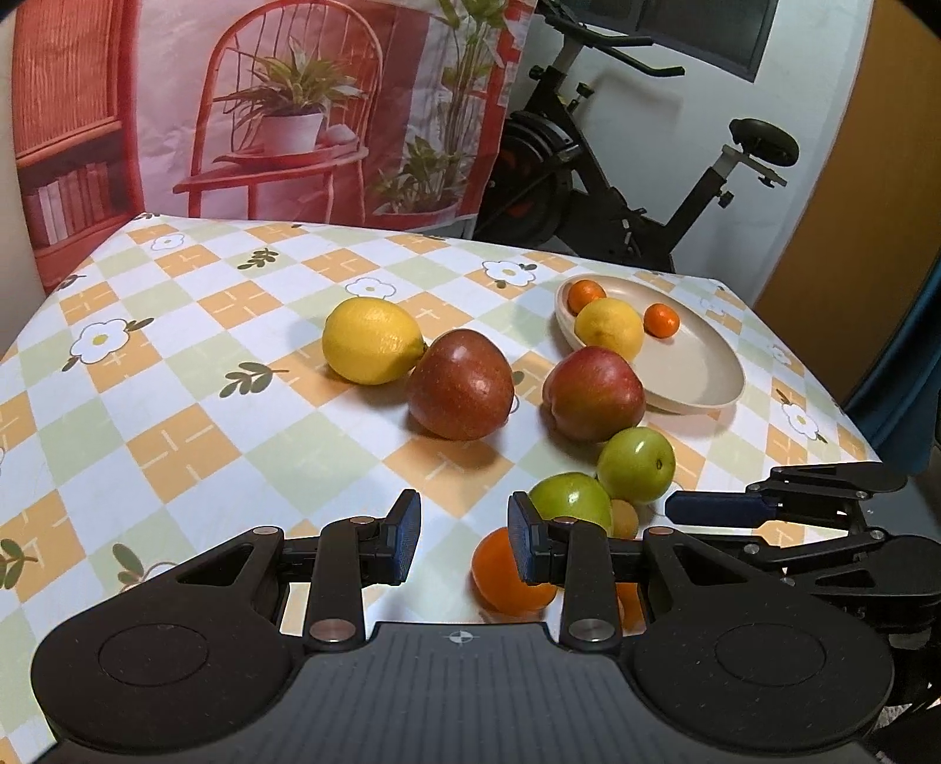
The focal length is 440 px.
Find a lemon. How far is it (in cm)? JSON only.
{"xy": [374, 343], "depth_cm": 25.5}
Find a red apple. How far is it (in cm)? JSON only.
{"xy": [593, 396], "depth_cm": 25.6}
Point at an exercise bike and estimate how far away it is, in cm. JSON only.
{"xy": [534, 203], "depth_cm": 133.7}
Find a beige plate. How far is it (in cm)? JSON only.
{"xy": [691, 372], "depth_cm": 38.1}
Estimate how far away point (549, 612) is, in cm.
19.6
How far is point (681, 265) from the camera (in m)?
1.39
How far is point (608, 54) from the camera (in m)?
1.09
